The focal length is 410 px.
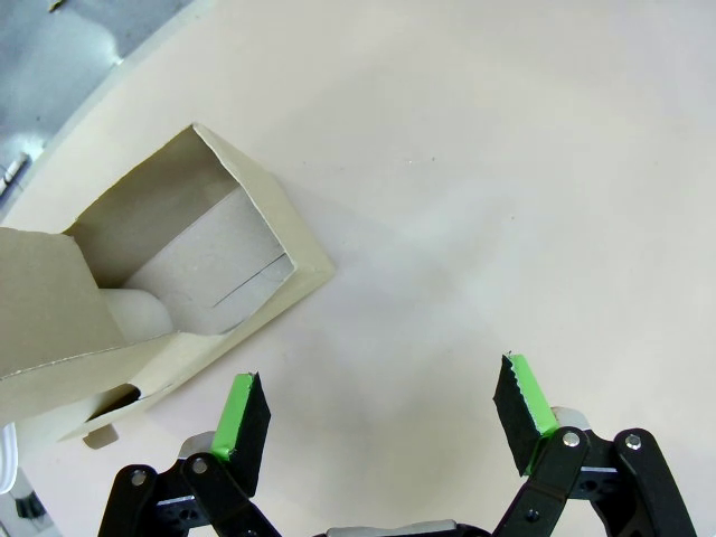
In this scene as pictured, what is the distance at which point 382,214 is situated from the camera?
0.24 metres

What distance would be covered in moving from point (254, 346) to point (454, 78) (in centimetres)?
21.7

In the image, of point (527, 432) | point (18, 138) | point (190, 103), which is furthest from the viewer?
point (18, 138)

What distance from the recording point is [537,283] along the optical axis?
227 mm

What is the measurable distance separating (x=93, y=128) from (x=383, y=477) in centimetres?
35.6

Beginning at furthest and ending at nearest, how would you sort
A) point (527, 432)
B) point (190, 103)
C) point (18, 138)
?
point (18, 138) → point (190, 103) → point (527, 432)

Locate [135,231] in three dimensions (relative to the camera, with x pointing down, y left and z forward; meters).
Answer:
(-0.026, 0.133, 0.218)

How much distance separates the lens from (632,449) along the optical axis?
81mm

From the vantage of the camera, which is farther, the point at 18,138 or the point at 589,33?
the point at 18,138

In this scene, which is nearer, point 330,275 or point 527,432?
point 527,432

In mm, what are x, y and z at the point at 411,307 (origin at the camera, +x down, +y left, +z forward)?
(19, -31, 237)

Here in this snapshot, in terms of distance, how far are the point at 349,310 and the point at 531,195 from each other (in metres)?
0.13

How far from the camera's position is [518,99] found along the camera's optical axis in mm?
233

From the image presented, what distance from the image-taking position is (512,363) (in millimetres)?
125

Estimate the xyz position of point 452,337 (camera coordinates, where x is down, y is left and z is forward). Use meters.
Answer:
(0.037, -0.056, 0.233)

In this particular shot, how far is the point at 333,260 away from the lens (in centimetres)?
24.6

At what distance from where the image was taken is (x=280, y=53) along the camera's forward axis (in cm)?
25.9

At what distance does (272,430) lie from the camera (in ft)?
0.81

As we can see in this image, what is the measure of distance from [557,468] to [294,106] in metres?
0.25

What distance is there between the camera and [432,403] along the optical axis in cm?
23.2

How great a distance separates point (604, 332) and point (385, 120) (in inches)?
7.60

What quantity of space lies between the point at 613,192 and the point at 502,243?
0.09 metres

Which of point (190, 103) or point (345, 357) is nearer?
point (345, 357)
